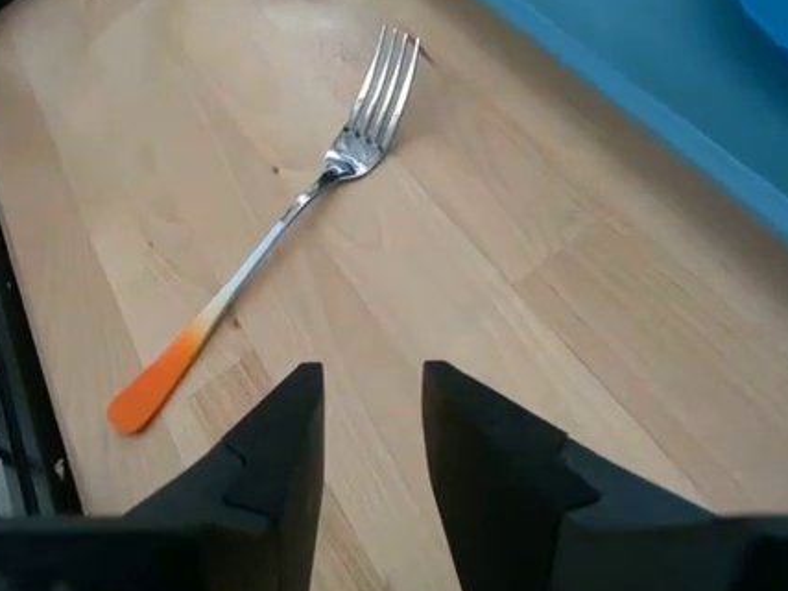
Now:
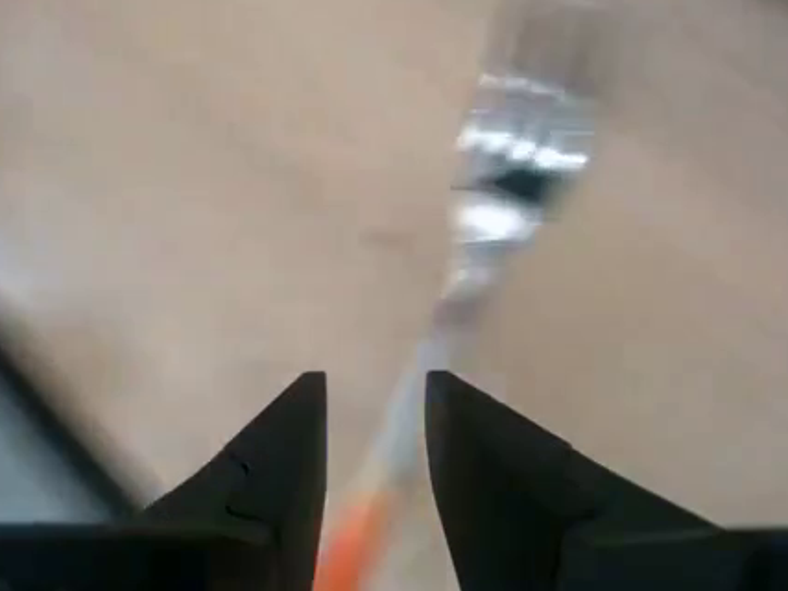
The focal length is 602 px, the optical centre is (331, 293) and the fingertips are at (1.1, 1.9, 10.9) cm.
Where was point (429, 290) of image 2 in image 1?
[292, 196]
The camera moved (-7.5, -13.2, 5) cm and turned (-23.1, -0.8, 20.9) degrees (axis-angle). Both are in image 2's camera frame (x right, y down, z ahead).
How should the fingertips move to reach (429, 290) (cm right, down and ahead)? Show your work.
Same point in image 1: (292, 196)
Lens distortion: small
Corrected for the turn = (292, 196) rotated by (23.1, 0.8, -20.9) degrees = (209, -56)
Disparity in y = -56 - 290 = -346 px
Pixels from centre = -56 - 293 = -349 px
Depth = (focal length * move down - pixels from centre * move ahead) / disparity = (602 * (-13.2) - (-349) * 5) / (-346) = (-7946.4 - (-1745)) / (-346) = -6201.4 / (-346) = 17.9 cm
Right of the camera = (x - centre x) * depth / focal length = (429 - 331) * 17.9 / 602 = 2.9 cm
Down from the camera = (y - centre y) * depth / focal length = (290 - 293) * 17.9 / 602 = -0.1 cm
Offset = (right, down, depth) - fingertips = (2.9, -0.1, 17.9) - (1.1, 1.9, 10.9) = (1.8, -2.0, 7.0) cm
Between the fingers? no
